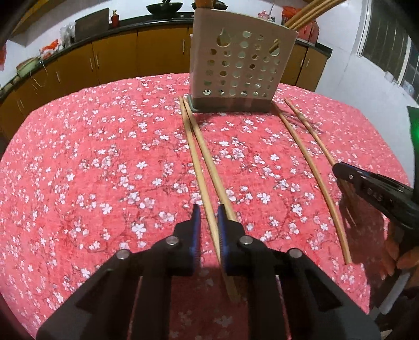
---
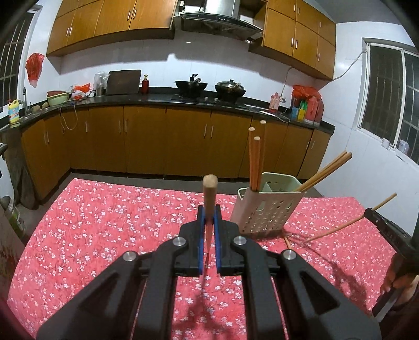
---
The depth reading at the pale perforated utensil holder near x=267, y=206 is 28 centimeters.
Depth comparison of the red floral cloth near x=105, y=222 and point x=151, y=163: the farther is point x=151, y=163.
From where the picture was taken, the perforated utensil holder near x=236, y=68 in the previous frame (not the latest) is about 17 centimeters away.
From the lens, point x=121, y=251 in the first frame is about 6 centimeters away.
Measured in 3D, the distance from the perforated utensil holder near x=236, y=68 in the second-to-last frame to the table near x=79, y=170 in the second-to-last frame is 22 centimeters.
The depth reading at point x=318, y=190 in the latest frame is 178 centimeters.
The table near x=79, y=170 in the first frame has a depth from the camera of 14 centimeters.
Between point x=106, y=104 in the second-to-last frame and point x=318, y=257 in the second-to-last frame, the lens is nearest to point x=318, y=257 in the second-to-last frame.
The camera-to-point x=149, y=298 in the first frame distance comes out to 4 centimeters.
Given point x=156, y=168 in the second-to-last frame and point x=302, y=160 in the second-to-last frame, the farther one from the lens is point x=302, y=160 in the second-to-last frame.
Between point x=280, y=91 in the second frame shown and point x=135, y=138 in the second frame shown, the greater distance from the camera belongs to point x=280, y=91 in the second frame shown.
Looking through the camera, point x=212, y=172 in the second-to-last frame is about 15 centimeters away.
